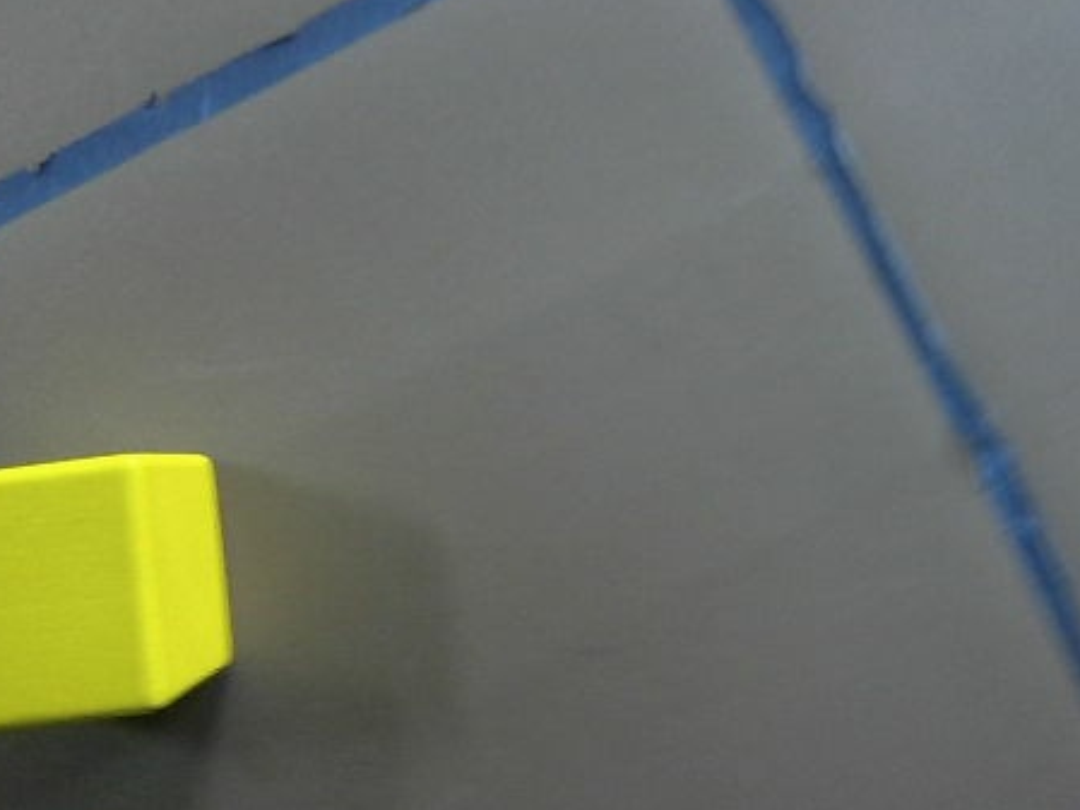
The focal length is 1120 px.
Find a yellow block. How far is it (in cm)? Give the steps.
Pixel: (51, 590)
Endpoints: (39, 464), (67, 717)
Size in the image = √((67 - 39)² + (717 - 464)²) = 255 px
Physical size ≈ 4.8 cm
Depth = focal length × physical size / size in the image = 1120 × 4.8 / 255 = 21.1 cm
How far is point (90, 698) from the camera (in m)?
0.209
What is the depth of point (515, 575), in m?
0.261
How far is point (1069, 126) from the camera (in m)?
0.270
